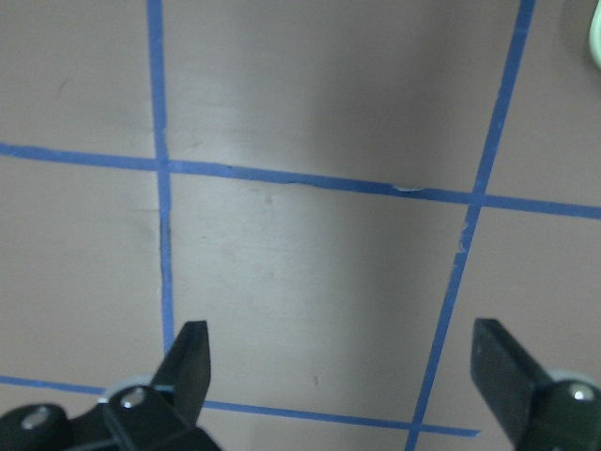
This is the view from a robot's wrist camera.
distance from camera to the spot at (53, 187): 33.6 cm.
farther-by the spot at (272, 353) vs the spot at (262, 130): 7.6 cm.
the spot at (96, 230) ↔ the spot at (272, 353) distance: 18.1 cm.
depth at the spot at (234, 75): 30.0 cm.
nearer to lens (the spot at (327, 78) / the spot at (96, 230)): The spot at (327, 78).
